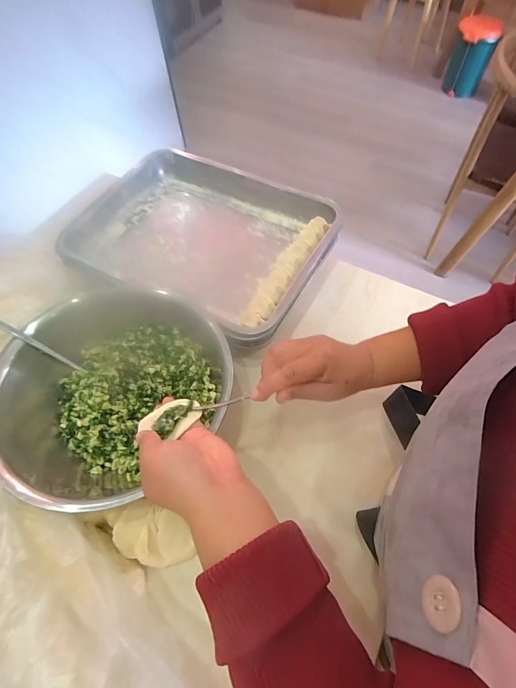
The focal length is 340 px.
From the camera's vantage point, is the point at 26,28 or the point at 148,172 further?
the point at 26,28

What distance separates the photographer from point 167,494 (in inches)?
9.85

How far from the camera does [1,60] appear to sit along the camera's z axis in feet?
5.057

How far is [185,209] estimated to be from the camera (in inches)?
25.44

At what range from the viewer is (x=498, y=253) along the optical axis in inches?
65.37

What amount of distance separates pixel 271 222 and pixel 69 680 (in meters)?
0.607

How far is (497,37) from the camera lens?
1.974 metres

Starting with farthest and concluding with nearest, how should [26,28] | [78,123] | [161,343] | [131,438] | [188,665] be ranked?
[78,123]
[26,28]
[161,343]
[131,438]
[188,665]

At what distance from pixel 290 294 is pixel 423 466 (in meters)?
0.312

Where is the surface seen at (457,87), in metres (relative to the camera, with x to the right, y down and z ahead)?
(1.203, -1.513, 2.143)

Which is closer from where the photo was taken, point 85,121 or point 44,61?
point 44,61

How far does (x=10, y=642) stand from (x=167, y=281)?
1.482 ft

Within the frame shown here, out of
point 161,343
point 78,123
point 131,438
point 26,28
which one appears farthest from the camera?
point 78,123

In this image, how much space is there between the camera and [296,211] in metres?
0.591

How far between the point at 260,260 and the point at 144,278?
183 mm

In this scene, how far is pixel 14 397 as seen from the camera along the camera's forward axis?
0.551 meters

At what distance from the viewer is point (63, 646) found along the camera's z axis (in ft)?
0.903

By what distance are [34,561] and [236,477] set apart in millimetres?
202

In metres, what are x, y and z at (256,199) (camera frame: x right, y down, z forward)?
(0.000, -0.243, 0.620)

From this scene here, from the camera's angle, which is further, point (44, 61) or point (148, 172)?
point (44, 61)

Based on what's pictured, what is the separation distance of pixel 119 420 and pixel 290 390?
217mm

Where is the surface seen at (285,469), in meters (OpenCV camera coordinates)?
(0.036, 0.164, 0.427)

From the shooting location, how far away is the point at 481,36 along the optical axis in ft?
6.448
